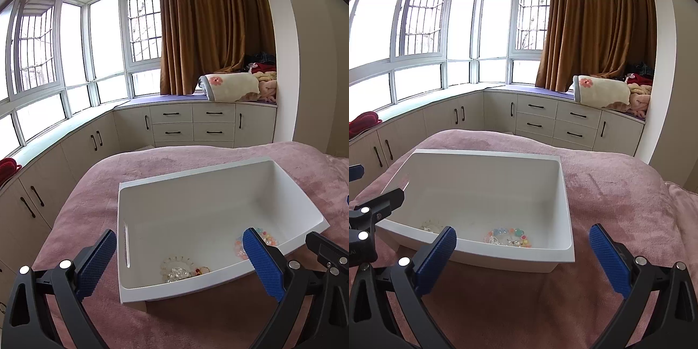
> Does the spot at (x=85, y=107) or the white rectangular plastic bin at pixel (x=233, y=172) sit farther from the camera? Answer in a sentence.
Seen from the camera, of the spot at (x=85, y=107) and the white rectangular plastic bin at pixel (x=233, y=172) the further one is the spot at (x=85, y=107).
> what depth is the spot at (x=138, y=311) at
[m] Answer in a sentence.
The camera sees the spot at (x=138, y=311) at a depth of 0.176 m.
> The spot at (x=246, y=318) further away than the spot at (x=150, y=97)?
nope
> Which lies at a shorter distance from the camera: the spot at (x=307, y=165) or the spot at (x=195, y=190)? Answer in a sentence.
Of the spot at (x=307, y=165) and the spot at (x=195, y=190), the one in front from the camera's view is the spot at (x=195, y=190).
